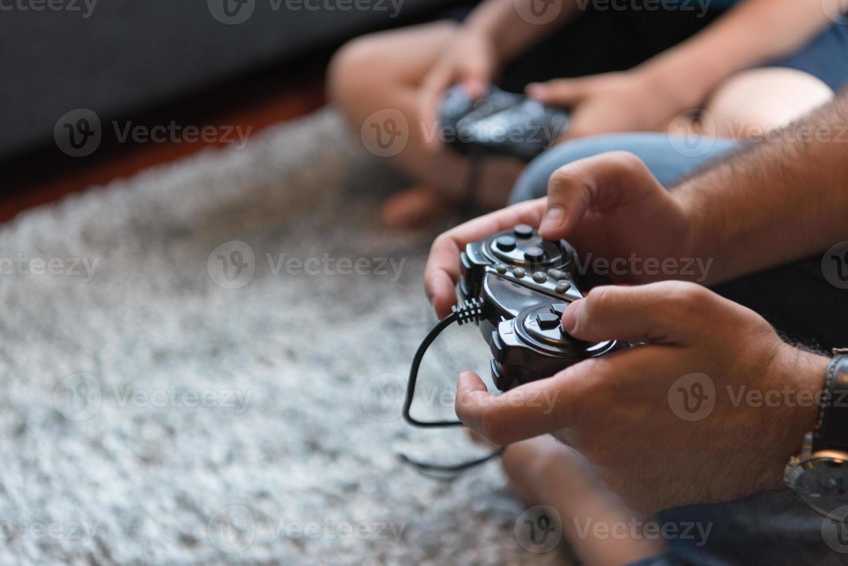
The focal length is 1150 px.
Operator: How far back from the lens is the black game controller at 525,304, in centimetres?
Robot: 72.3 centimetres
